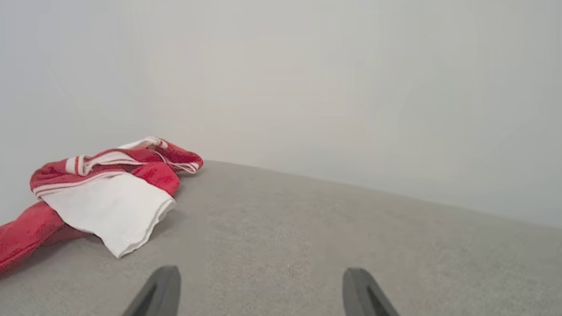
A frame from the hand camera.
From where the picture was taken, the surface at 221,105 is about 80 cm away.
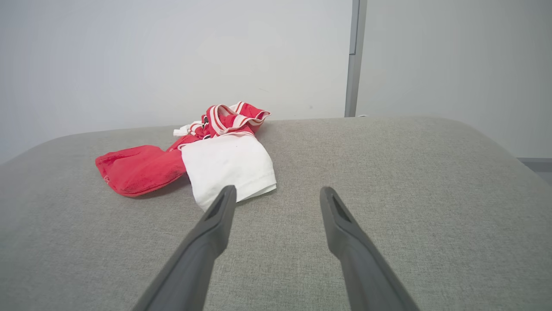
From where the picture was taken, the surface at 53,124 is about 78 cm away.
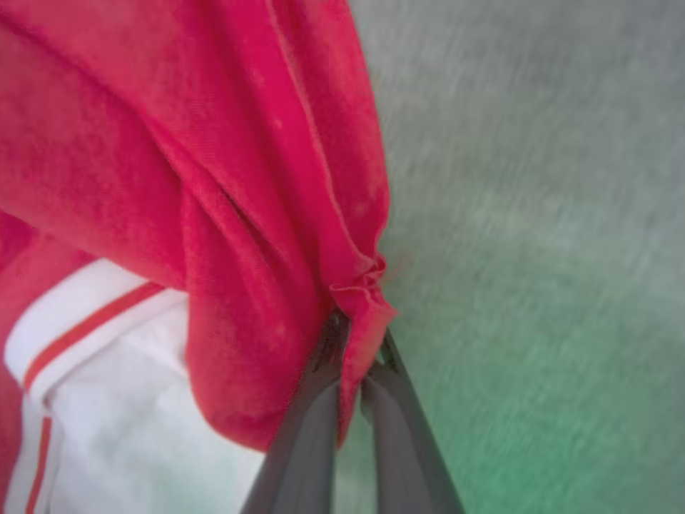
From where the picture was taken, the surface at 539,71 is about 8 cm away.
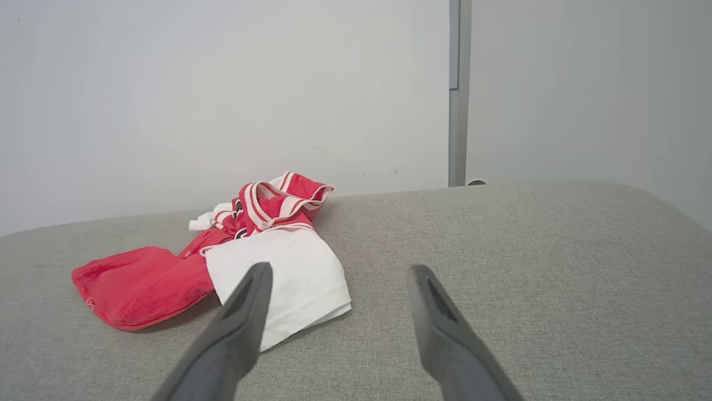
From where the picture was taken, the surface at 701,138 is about 66 cm away.
